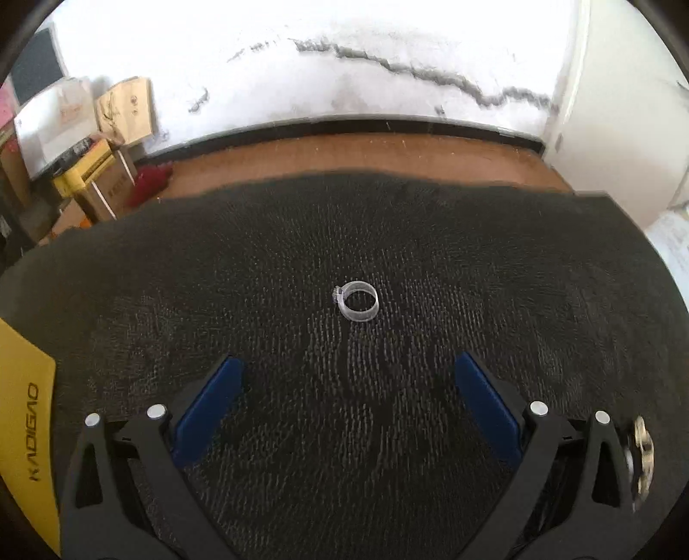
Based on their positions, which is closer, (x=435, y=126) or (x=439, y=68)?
(x=439, y=68)

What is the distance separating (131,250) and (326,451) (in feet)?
0.67

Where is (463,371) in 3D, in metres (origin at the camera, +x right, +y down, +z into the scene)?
(0.050, 0.039, 0.099)

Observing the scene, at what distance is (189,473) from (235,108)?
1.40 metres

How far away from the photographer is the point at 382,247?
15.4 centimetres

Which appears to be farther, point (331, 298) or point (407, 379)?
point (331, 298)

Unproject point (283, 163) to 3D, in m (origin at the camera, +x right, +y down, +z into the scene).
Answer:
(-0.274, -0.505, 1.052)

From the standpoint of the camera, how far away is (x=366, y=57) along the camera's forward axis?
0.89m

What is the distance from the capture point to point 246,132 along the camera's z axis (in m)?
1.13

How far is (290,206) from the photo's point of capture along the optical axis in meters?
0.18

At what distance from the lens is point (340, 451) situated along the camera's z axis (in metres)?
0.09

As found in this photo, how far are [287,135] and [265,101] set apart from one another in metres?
0.22

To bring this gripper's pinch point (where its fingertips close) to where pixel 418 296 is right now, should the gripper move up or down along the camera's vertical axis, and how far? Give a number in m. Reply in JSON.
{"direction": "up", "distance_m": 0.026}

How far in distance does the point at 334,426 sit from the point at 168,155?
1622 millimetres

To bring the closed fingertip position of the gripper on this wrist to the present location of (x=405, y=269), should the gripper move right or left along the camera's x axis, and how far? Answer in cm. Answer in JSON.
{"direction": "right", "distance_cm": 3.3}

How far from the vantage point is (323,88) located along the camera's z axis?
100.8cm

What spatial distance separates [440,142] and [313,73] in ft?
2.38

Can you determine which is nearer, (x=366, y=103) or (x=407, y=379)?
(x=407, y=379)

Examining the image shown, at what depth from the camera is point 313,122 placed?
1143 mm

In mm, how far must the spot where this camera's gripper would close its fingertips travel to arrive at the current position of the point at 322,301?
26

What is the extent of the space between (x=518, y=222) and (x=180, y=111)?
1501mm

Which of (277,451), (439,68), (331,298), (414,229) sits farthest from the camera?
(439,68)

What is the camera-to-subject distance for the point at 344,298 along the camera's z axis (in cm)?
13.4

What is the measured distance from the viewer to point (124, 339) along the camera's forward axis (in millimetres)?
117

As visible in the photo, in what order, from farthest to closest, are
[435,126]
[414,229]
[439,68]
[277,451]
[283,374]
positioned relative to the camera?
1. [435,126]
2. [439,68]
3. [414,229]
4. [283,374]
5. [277,451]

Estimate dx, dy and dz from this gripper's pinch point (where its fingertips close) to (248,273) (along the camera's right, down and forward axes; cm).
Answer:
(-5.6, -3.8, 1.4)

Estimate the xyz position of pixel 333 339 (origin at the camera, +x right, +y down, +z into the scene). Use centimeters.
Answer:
(-0.6, 2.8, 12.2)
